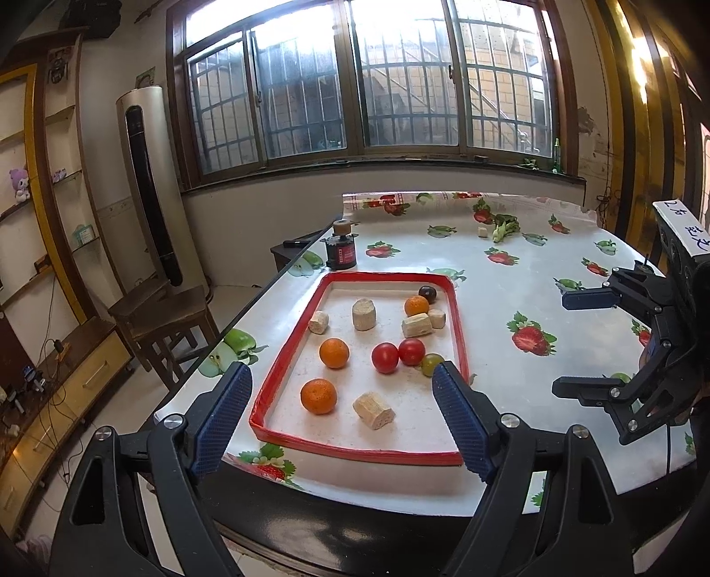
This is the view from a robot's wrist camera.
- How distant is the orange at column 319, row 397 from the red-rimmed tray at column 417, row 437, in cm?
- 10.2 cm
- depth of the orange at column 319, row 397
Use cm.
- 24.7 cm
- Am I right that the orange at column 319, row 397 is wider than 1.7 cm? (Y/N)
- Y
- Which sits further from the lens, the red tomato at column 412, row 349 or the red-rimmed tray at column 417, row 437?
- the red tomato
